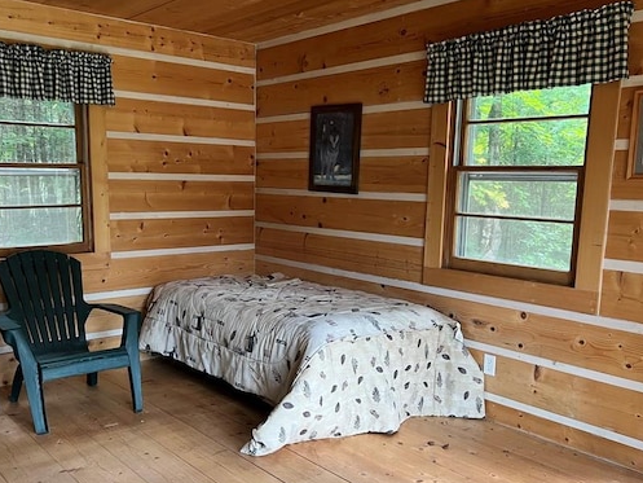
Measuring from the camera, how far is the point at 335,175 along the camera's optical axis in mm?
4299

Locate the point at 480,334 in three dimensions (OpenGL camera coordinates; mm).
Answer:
(910, -535, -3503)

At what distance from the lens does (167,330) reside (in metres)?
4.09

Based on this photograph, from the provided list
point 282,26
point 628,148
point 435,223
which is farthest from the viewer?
point 282,26

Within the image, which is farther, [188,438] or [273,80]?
[273,80]

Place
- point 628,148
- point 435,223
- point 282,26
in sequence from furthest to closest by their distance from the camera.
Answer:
point 282,26
point 435,223
point 628,148

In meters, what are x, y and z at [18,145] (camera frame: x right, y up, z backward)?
(-1.92, 0.61, -3.82)

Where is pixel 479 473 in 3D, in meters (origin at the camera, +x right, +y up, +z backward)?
(0.74, -1.09, -2.84)

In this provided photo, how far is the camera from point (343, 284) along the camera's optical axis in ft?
14.1

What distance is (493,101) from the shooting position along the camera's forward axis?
342cm

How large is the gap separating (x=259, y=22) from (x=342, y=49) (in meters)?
0.60

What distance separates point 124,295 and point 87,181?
0.84 m

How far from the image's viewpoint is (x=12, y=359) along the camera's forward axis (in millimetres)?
3872

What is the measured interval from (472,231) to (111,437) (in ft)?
7.54

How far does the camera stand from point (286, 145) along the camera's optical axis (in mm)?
4696

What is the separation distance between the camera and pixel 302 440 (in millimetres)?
3074

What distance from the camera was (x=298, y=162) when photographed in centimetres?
461

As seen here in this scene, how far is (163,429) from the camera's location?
10.6 feet

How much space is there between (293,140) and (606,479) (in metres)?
3.02

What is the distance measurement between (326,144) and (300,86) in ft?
1.74

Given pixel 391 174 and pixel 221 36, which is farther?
pixel 221 36

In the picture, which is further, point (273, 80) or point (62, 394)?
point (273, 80)

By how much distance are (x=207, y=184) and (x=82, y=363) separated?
1884mm
